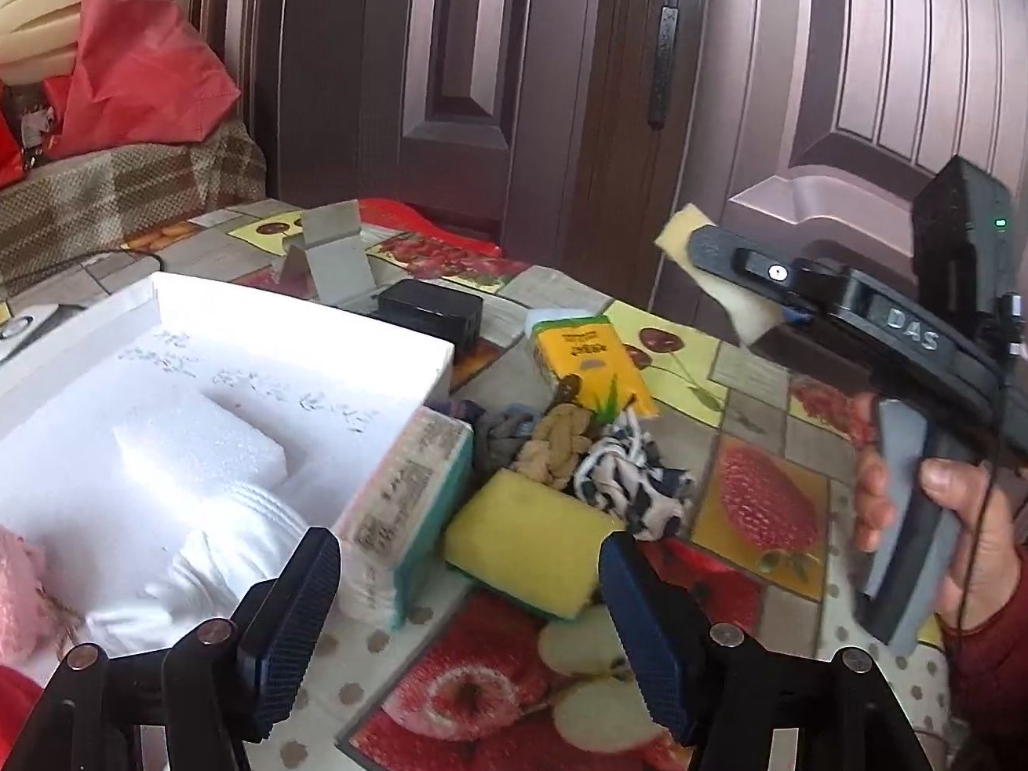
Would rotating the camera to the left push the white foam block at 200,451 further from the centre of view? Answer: No.
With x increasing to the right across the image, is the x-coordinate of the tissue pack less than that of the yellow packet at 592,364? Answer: Yes.
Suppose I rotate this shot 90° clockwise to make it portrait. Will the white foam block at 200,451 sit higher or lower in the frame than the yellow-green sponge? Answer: Higher.
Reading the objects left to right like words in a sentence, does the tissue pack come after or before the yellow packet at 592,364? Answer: Before.
